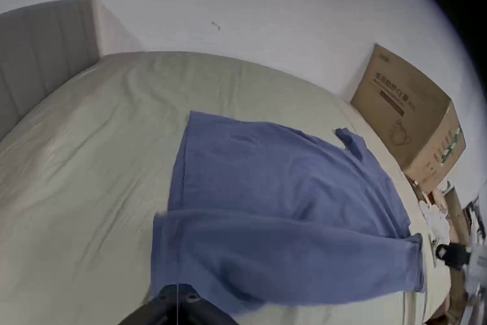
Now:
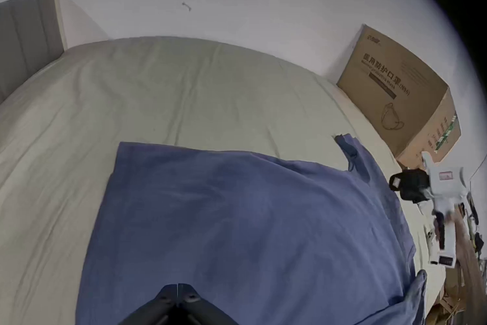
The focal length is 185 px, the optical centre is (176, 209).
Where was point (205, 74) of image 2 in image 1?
[238, 90]
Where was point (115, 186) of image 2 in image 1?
[180, 172]
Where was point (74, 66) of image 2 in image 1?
[117, 72]
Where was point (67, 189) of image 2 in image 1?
[136, 171]
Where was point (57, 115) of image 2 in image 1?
[114, 112]
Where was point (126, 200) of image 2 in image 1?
[191, 182]
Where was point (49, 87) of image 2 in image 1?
[97, 87]
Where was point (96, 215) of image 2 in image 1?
[166, 192]
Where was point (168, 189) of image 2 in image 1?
[224, 177]
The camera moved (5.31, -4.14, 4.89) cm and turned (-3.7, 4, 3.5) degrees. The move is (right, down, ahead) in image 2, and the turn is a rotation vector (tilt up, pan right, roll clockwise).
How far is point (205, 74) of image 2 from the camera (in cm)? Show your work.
In image 1: (238, 90)
Lens distortion: too large to triangulate
Estimated depth ≈ 36.6 cm
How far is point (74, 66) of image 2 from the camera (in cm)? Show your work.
In image 1: (117, 72)
Lens distortion: too large to triangulate
Estimated depth ≈ 39.9 cm
